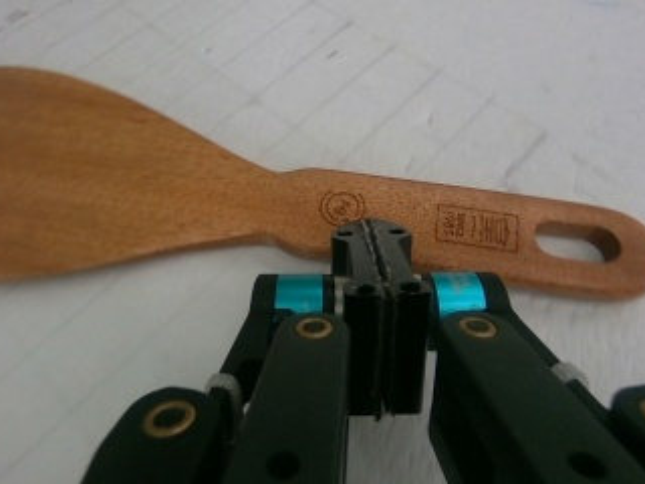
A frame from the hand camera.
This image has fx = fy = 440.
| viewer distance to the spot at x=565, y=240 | 11 centimeters |
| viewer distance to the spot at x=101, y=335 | 11 centimeters |
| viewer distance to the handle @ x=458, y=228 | 10 centimeters |
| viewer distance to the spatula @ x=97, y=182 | 11 centimeters |
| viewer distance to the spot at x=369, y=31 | 15 centimeters |
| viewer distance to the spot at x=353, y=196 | 10 centimeters |
